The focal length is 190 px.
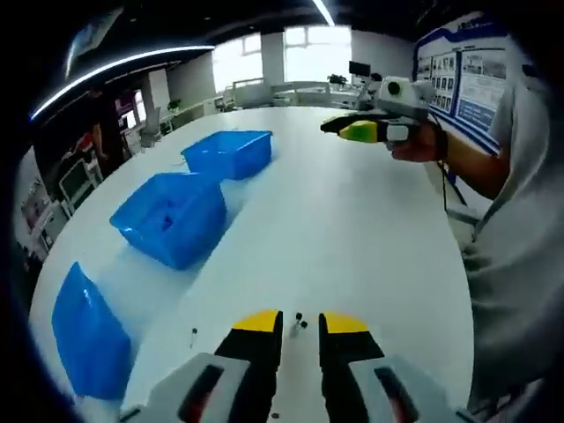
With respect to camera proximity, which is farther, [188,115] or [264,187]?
[188,115]

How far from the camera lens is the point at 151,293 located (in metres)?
0.156

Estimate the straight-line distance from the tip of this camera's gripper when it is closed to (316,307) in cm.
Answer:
3.8

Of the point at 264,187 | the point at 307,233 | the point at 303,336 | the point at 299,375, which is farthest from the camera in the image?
the point at 264,187

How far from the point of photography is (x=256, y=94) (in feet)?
5.551

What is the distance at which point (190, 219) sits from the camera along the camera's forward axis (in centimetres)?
17.5

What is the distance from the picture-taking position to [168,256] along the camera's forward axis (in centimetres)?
15.9

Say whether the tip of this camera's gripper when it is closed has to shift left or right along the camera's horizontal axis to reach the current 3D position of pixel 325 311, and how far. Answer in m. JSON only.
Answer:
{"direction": "right", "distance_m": 0.029}

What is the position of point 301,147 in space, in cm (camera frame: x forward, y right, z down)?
(39.4, 1.5, -18.4)

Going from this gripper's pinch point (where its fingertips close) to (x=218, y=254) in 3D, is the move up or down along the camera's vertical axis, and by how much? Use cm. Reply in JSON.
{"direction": "up", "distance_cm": 2.2}

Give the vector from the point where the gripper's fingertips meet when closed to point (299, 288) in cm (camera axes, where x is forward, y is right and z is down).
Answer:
(4.0, 0.6, 0.4)

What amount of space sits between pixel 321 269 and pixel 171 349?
0.557 ft

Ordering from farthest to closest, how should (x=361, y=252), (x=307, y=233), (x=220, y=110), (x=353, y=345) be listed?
(x=220, y=110), (x=307, y=233), (x=361, y=252), (x=353, y=345)

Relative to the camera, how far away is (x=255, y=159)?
1.019 ft

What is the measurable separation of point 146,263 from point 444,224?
1.387 feet

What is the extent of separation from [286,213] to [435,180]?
321mm

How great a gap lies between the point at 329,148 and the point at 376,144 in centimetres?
14.7

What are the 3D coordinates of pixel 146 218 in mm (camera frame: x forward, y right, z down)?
(240, -251, -17)

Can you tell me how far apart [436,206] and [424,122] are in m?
0.136

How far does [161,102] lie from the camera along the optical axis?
3.342m

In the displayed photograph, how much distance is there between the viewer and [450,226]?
0.206 meters

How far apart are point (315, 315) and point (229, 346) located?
0.097m

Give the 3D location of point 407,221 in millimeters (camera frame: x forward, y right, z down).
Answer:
(218, 151, -10)

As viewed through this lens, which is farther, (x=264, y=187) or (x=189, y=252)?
(x=264, y=187)

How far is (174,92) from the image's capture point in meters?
3.254

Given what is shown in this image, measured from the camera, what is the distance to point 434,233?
0.653 feet
